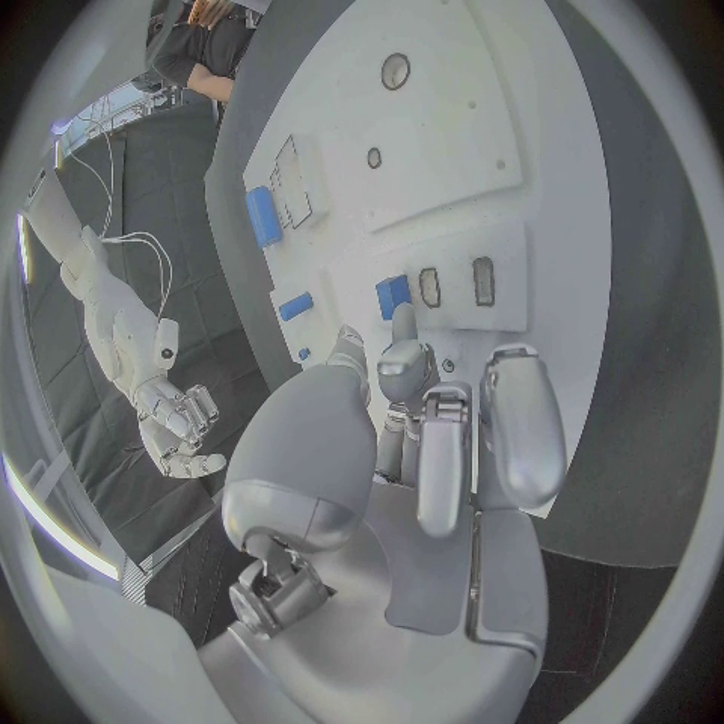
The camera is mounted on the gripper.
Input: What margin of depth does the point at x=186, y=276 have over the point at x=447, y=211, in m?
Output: roughly 0.602 m
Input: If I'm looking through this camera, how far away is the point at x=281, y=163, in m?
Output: roughly 0.159 m
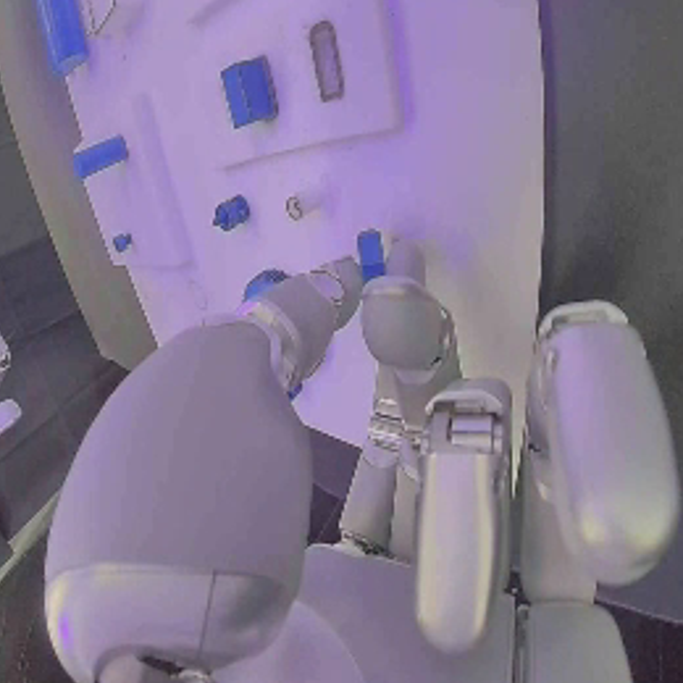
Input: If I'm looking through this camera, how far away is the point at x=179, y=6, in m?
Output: roughly 0.147 m
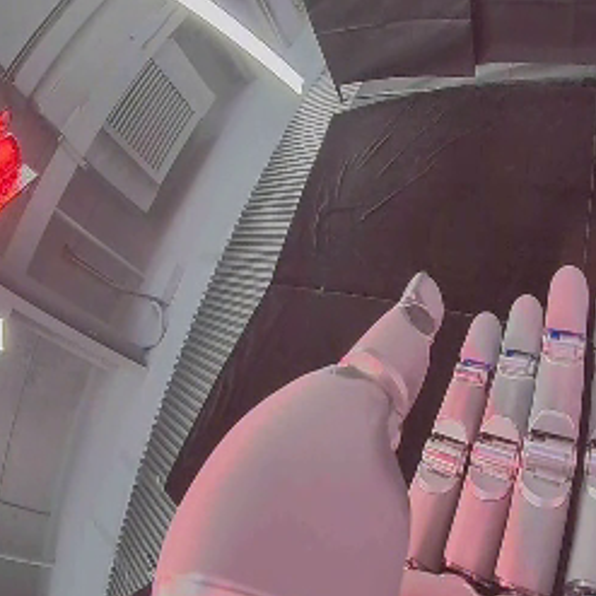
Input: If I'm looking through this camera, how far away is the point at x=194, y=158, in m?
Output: roughly 2.151 m
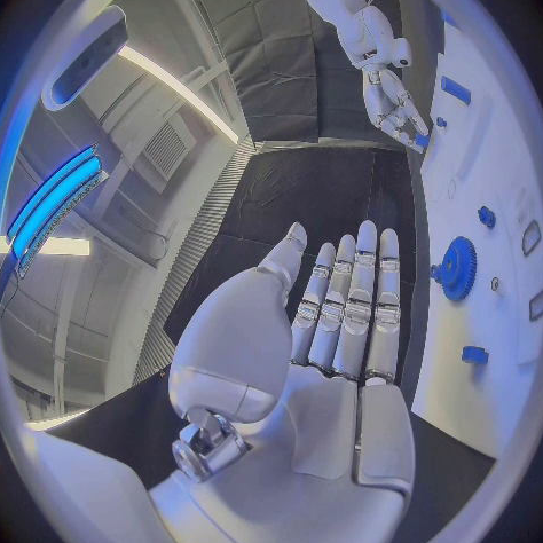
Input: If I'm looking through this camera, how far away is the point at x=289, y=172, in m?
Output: roughly 1.043 m
